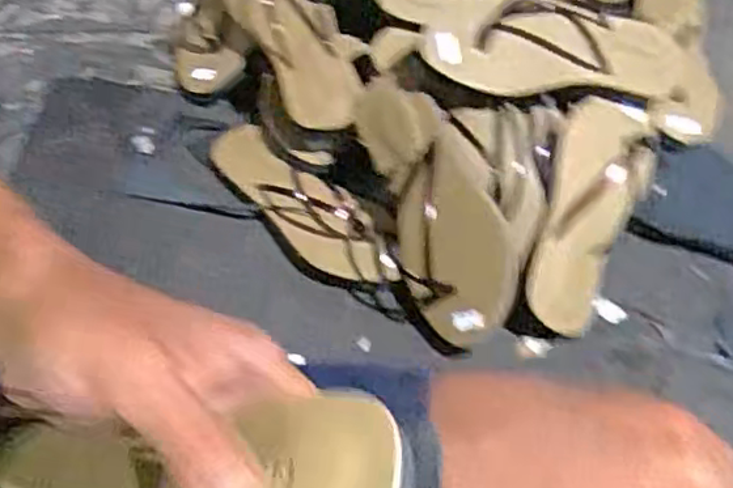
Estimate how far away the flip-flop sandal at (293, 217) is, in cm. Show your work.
Edges: (230, 128), (384, 291)
True size ≈ 21.8 cm
Apparent size = √((384 − 230)² + (291 − 128)²) = 224 px
Focal length ≈ 770 px
Depth = focal length × true size ÷ apparent size = 770 × 21.8 ÷ 224 = 74.9 cm
